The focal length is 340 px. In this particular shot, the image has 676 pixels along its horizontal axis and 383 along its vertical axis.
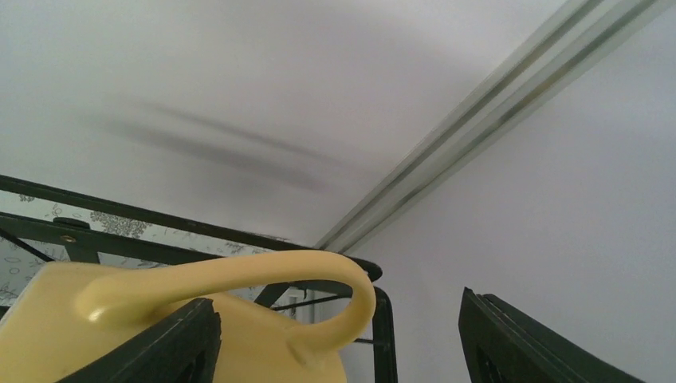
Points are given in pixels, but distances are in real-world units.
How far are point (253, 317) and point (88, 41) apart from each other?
21.4 centimetres

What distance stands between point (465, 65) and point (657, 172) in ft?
0.42

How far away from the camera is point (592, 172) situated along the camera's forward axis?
0.650ft

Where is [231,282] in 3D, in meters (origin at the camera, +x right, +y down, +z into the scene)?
(-0.030, 0.024, 0.095)

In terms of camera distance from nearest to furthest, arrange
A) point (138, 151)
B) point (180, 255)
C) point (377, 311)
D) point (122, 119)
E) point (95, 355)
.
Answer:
point (95, 355), point (180, 255), point (377, 311), point (122, 119), point (138, 151)

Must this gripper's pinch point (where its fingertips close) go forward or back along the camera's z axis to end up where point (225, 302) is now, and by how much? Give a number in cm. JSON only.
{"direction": "forward", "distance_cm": 2.3}

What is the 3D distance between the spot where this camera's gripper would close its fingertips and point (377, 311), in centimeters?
9.3

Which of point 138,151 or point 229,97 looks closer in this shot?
point 229,97

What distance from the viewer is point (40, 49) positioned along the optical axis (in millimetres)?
219

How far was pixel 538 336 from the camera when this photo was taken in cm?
6.8

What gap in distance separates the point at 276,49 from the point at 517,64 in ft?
0.53

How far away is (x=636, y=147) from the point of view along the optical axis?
0.18m

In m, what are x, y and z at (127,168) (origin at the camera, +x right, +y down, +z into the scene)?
(-0.202, -0.025, 0.324)

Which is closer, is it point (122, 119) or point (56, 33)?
point (56, 33)

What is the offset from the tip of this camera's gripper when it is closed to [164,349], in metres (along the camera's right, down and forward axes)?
(-0.038, -0.002, -0.026)

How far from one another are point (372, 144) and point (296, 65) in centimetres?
10.1

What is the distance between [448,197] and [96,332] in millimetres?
265

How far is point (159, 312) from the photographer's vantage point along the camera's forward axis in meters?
0.10

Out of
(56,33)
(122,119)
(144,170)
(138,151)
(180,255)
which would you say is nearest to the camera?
(180,255)

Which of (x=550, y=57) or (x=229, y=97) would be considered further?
(x=229, y=97)

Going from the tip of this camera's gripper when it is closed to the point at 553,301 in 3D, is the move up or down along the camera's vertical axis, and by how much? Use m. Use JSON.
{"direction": "down", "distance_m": 0.030}

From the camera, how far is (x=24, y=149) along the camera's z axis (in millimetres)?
297

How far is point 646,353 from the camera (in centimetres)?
16.1

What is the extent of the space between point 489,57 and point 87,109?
0.30 meters

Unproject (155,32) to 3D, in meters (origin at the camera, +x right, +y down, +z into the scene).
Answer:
(-0.116, -0.102, 0.212)

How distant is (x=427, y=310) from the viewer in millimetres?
292

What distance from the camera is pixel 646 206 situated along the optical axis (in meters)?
0.17
